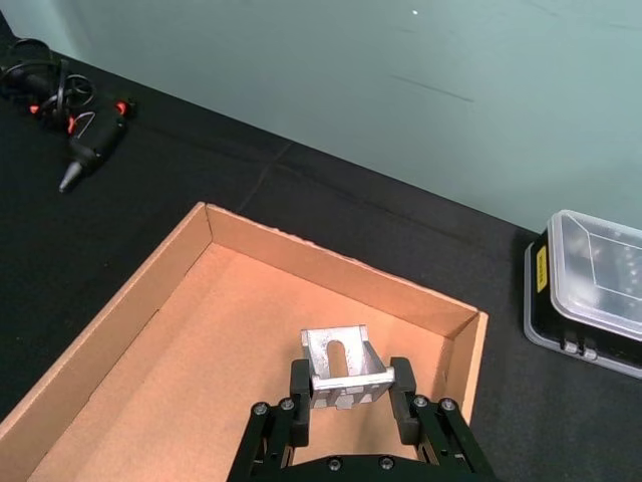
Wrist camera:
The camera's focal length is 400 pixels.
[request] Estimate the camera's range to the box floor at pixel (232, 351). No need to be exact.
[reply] 0.25 metres.
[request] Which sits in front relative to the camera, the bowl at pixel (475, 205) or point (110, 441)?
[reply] I don't see any bowl in this image.
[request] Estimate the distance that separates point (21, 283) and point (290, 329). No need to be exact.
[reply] ~0.18 metres
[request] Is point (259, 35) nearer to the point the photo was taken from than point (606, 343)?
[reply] No.
